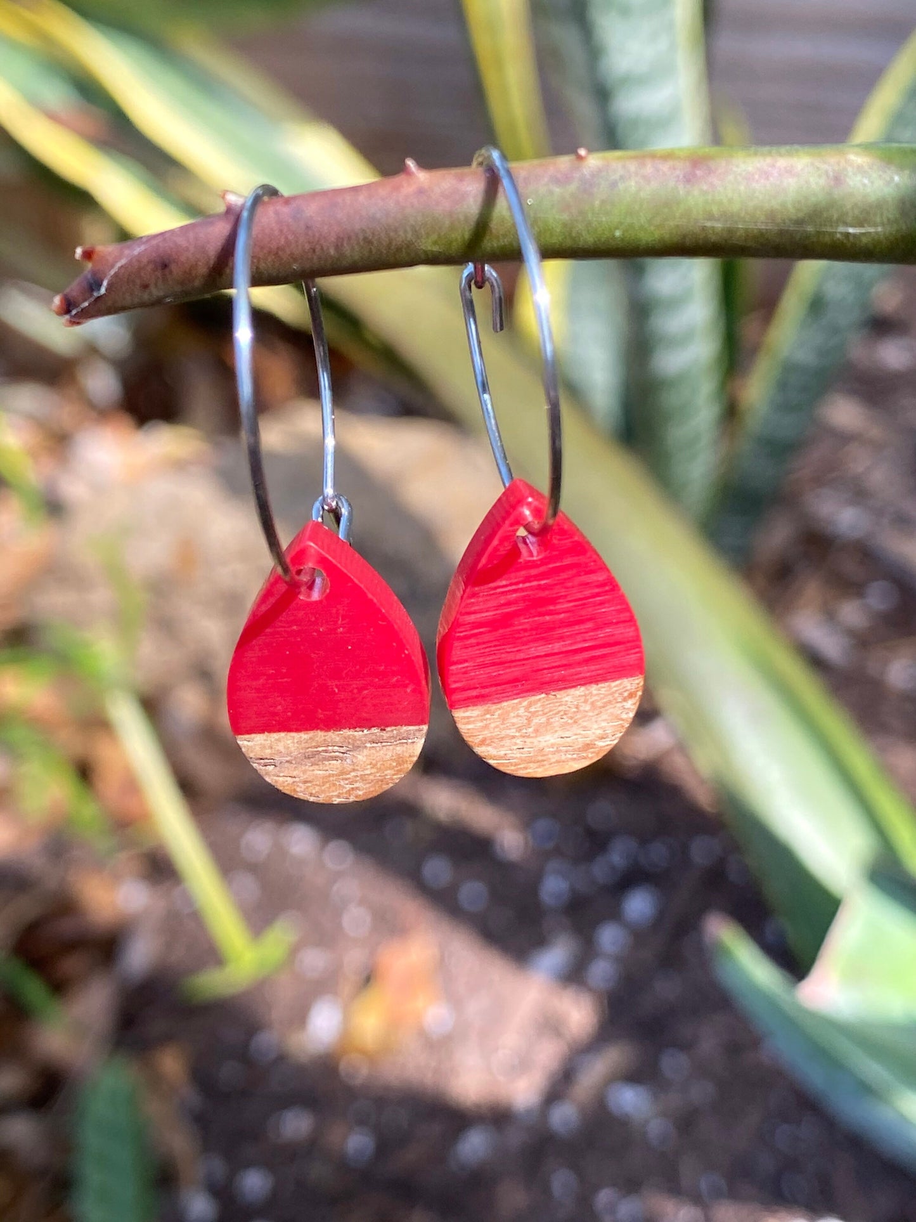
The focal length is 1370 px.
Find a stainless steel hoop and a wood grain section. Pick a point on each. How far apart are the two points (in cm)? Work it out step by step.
Stainless steel hoop: at (247, 389), depth: about 8.0 cm
Wood grain section: at (333, 760), depth: about 9.6 cm
Gap across the image: about 2.4 cm
Depth gap = 9.6 - 8.0 = 1.6 cm
Straight-line distance = sqrt(gap across the image^2 + depth gap^2) = sqrt(2.4^2 + 1.6^2) = 2.9 cm
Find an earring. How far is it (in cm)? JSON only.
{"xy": [534, 588], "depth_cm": 9.3}
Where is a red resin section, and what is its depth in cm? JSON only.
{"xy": [532, 611], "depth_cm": 9.4}
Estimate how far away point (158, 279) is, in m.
0.08
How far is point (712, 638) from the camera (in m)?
0.14
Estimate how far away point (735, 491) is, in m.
0.22
